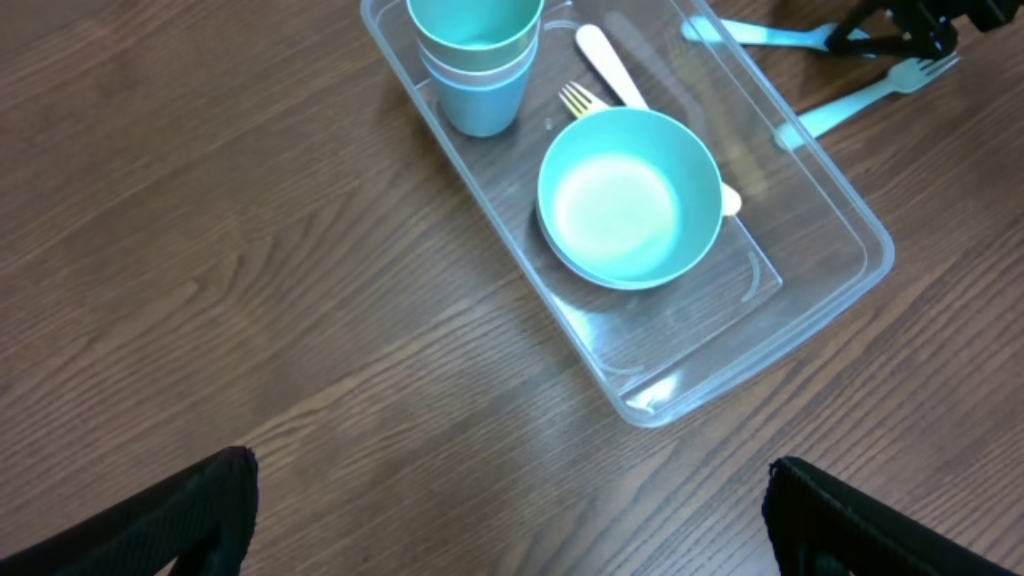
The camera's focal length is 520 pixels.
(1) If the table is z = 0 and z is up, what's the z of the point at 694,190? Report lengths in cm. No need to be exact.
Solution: ~4 centimetres
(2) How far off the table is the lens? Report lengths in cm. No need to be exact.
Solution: ~38 centimetres
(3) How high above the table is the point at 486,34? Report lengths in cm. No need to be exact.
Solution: ~7 centimetres
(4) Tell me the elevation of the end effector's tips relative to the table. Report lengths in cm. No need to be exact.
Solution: ~28 centimetres
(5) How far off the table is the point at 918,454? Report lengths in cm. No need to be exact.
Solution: ~0 centimetres
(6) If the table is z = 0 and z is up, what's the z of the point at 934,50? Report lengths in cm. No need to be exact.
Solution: ~8 centimetres
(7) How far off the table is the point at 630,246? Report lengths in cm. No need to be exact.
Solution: ~2 centimetres
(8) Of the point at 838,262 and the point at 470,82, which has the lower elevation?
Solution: The point at 838,262
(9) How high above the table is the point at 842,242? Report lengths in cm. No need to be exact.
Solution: ~8 centimetres
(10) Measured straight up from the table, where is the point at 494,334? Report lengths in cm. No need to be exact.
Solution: ~0 centimetres
